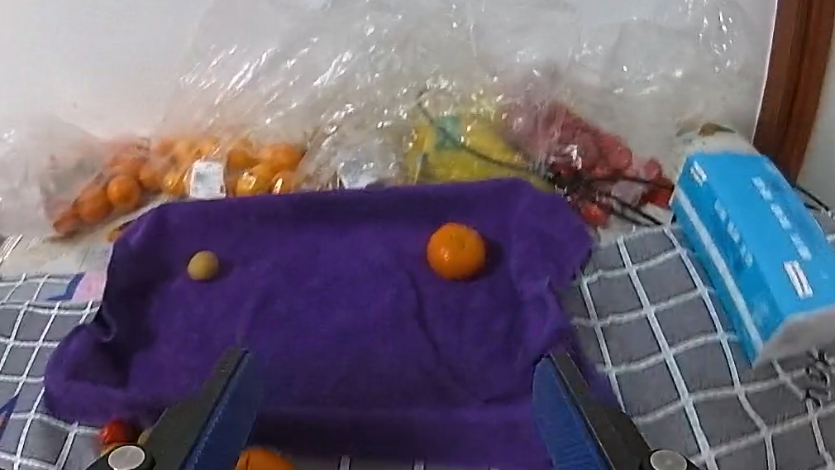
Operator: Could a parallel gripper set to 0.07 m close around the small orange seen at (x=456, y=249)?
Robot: yes
